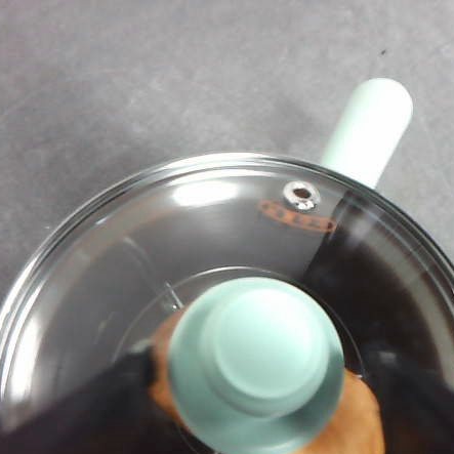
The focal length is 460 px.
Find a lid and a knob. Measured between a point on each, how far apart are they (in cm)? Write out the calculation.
Lid: at (233, 307), depth ~ 11.1 cm
Knob: at (254, 363), depth ~ 10.7 cm
Offset in the image plane ~ 1.3 cm
Depth offset = 11.1 - 10.7 = 0.4 cm
Distance = sqrt(offset in the image plane**2 + depth offset**2) = sqrt(1.3**2 + 0.4**2) = 1.4 cm
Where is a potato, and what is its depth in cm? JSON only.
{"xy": [337, 447], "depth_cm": 12.8}
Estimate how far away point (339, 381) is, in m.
0.126
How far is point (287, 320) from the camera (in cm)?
11.1
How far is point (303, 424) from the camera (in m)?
0.119
